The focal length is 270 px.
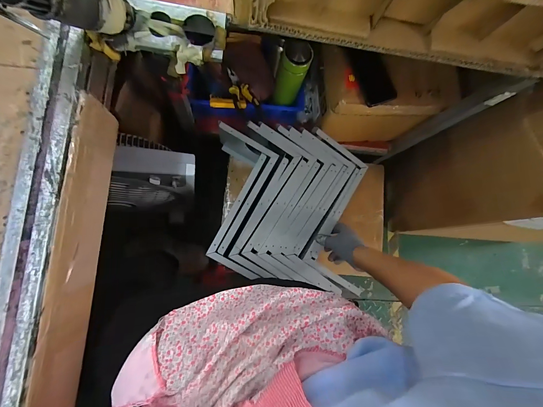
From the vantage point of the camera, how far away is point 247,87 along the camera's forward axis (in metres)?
0.636

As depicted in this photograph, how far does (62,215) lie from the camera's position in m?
0.272

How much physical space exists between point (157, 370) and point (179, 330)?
49mm

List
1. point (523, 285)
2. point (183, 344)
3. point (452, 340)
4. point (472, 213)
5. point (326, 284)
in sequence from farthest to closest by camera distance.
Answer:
point (523, 285) > point (472, 213) > point (326, 284) > point (183, 344) > point (452, 340)

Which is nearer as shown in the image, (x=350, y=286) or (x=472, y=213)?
(x=350, y=286)

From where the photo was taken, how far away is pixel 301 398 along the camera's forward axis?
28.7 cm

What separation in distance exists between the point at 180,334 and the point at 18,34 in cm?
38.8

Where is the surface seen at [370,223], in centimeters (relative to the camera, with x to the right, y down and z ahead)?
(28.9, 5.8, 78.1)

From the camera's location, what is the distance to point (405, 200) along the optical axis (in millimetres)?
966

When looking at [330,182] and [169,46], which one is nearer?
[169,46]

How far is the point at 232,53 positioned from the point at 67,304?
62.0cm

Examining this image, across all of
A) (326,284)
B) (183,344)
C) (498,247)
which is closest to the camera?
(183,344)

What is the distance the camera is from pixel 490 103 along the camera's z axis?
494mm

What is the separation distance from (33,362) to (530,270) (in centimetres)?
164.8

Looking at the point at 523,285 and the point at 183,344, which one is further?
the point at 523,285

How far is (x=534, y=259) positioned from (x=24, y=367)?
163.8 centimetres

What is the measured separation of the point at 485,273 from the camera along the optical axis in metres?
1.097

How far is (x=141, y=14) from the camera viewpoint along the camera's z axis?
30.1 cm

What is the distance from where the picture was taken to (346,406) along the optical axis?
0.657 feet

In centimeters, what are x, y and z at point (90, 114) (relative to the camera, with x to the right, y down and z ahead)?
(-20.3, -10.1, 30.0)

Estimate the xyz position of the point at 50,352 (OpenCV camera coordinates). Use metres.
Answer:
(-0.220, 0.148, 0.266)

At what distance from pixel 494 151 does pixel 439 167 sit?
16.9 centimetres

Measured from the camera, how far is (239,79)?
670mm
